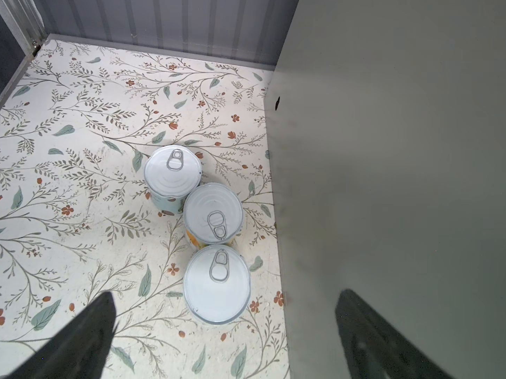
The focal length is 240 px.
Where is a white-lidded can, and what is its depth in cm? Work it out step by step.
Position in the image: (217, 277)
Endpoints: (183, 285), (250, 283)
Apparent size = √((250 - 183)² + (285 - 283)²) = 67 px
Actual size ≈ 7.2 cm
Distance = focal length × actual size / apparent size = 240 × 7.2 / 67 = 25.8 cm
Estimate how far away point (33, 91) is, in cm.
41.3
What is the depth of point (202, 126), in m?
0.431
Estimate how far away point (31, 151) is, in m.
0.361
